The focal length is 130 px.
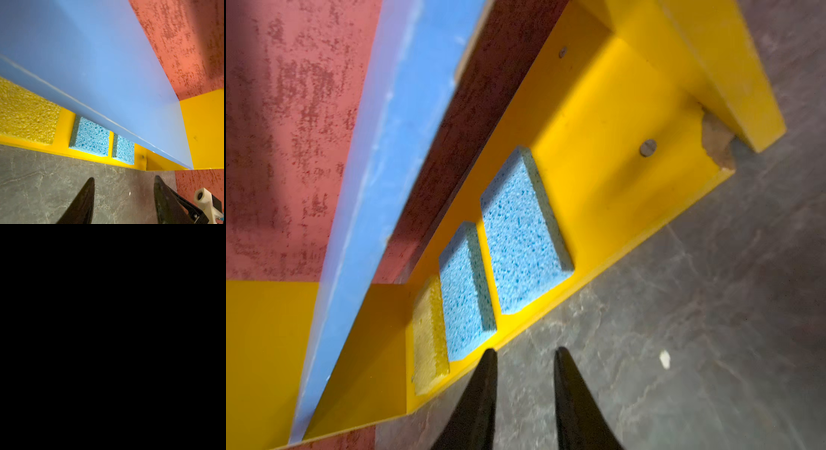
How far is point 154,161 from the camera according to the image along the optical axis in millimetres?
390

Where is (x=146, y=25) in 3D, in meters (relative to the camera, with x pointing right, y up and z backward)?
(0.081, 0.188, -0.285)

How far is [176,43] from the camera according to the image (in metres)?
0.303

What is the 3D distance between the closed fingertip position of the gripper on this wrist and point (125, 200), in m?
0.251

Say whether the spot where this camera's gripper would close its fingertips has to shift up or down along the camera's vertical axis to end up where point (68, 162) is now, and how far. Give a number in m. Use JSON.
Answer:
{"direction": "down", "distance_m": 0.027}

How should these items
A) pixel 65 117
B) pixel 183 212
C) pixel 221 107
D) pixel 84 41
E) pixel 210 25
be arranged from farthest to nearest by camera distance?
pixel 221 107 > pixel 210 25 > pixel 65 117 > pixel 84 41 > pixel 183 212

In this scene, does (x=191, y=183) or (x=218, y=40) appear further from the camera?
(x=191, y=183)

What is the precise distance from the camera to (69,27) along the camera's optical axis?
7.8cm

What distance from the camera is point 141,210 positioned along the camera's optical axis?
1.100ft

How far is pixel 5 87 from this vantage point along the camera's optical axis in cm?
14.9

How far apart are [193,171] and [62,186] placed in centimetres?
72.1

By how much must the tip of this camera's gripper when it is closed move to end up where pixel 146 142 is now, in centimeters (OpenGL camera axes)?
(2.6, 2.0, -3.2)

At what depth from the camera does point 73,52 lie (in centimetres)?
7.6

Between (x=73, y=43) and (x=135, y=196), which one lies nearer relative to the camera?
(x=73, y=43)

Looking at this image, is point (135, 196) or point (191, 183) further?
point (191, 183)

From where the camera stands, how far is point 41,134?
16.6 cm

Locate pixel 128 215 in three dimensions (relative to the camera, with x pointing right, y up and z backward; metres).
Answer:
(0.041, -0.227, -0.294)

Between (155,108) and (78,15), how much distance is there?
135 mm

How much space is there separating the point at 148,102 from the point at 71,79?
0.111 m

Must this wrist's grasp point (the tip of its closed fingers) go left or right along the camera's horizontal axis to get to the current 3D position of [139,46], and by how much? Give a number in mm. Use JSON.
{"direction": "right", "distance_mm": 32}

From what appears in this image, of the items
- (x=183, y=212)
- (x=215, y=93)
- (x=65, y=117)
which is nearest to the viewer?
(x=183, y=212)

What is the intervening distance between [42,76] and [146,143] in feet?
0.350

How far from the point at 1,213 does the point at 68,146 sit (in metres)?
0.091

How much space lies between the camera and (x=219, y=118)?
12.45 inches

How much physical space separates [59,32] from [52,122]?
13.1 centimetres

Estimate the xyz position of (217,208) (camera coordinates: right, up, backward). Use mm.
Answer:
(223, -192, -246)

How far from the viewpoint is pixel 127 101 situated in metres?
0.114
